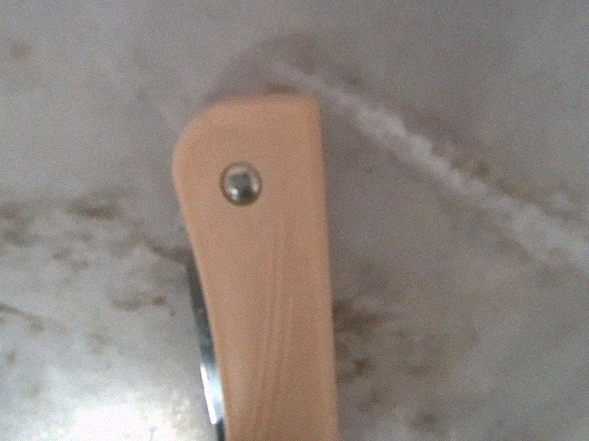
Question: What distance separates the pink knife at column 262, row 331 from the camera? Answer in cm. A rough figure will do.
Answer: ~7 cm

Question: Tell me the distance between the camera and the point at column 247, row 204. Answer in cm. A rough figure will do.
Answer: ~7 cm

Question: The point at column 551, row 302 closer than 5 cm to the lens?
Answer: No

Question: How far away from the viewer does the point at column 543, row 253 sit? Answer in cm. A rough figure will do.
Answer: ~8 cm

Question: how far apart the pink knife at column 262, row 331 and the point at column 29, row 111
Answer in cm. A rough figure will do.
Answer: ~5 cm

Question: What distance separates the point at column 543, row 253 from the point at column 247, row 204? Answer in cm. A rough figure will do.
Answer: ~5 cm

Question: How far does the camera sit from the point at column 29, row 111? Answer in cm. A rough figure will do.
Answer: ~8 cm

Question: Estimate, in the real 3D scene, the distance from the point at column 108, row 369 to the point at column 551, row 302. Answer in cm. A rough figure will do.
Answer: ~8 cm

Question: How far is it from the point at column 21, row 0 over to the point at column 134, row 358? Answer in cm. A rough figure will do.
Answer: ~6 cm

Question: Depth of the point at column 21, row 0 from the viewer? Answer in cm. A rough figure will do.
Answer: ~7 cm

